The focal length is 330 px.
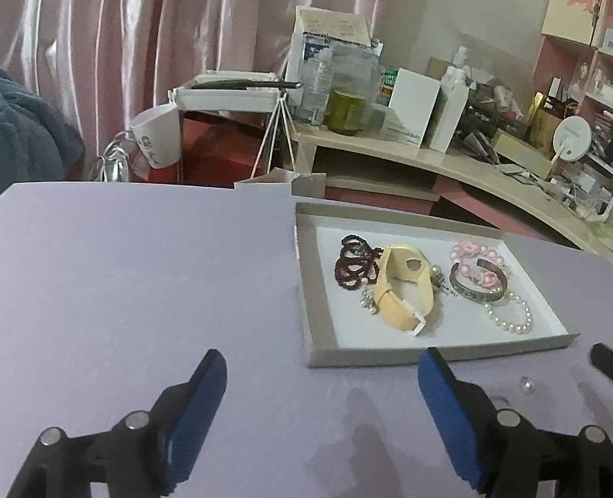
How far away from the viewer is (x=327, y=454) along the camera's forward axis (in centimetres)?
17.1

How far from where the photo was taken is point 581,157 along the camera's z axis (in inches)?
31.09

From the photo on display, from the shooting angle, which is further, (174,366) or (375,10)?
(375,10)

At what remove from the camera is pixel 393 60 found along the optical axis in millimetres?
935

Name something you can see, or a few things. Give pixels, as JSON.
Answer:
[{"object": "yellow strap band", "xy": [402, 290]}, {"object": "jewelry tray", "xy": [319, 319]}, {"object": "white pearl bracelet", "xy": [510, 310]}, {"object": "pink bead bracelet", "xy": [475, 253]}, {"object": "dark red bead bracelet", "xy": [354, 263]}, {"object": "silver cuff bangle", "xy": [475, 284]}]

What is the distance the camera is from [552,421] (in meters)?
0.195

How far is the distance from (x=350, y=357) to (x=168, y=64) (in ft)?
3.167

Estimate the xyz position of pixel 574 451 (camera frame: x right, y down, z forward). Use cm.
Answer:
(7.1, 5.2, 5.1)

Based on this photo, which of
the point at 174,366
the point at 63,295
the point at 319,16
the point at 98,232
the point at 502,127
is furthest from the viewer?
the point at 502,127

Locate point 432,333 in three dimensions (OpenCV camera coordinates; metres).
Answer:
(0.110, 0.073, 0.264)

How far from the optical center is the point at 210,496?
138mm

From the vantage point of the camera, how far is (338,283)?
0.976ft

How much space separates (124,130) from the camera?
2.848 ft

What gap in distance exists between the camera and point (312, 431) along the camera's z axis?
18.3cm

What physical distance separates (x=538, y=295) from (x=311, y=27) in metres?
0.750

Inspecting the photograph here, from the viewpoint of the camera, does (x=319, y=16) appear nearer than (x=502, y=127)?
Yes

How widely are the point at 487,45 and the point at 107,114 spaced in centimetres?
129.8

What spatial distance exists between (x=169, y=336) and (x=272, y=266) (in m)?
0.118
